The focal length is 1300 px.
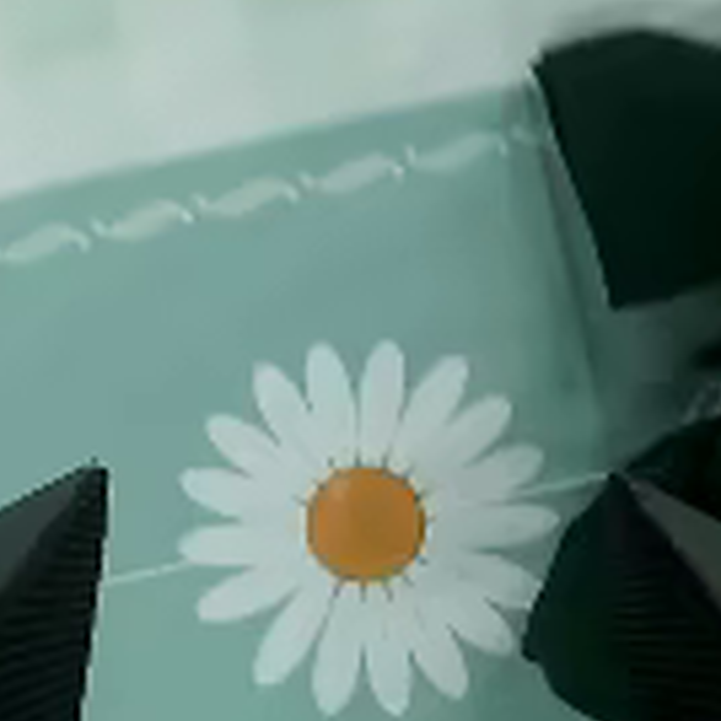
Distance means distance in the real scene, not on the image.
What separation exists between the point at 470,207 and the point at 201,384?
10.3cm

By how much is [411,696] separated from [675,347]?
0.14 meters

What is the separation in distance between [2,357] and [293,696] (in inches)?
5.62

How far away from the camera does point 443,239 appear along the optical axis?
0.41 metres

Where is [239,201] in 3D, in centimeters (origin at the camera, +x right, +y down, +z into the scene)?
(-3.9, -5.1, 41.4)

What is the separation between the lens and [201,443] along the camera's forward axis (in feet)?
1.36

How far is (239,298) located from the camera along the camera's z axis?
41.3 centimetres

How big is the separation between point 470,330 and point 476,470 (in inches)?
1.75

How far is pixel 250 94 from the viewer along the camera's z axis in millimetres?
414

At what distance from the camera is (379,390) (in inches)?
16.21

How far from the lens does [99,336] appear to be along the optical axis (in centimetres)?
41.5

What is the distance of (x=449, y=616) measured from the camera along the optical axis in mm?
413

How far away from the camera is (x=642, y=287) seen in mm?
399

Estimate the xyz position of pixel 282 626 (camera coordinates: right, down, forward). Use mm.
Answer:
(-25, 85, 414)

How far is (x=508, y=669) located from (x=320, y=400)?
0.10m

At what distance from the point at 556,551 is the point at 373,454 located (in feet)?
0.21

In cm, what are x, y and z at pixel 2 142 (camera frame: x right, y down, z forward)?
(-11.5, -7.0, 41.6)

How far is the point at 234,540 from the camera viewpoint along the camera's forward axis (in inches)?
16.30
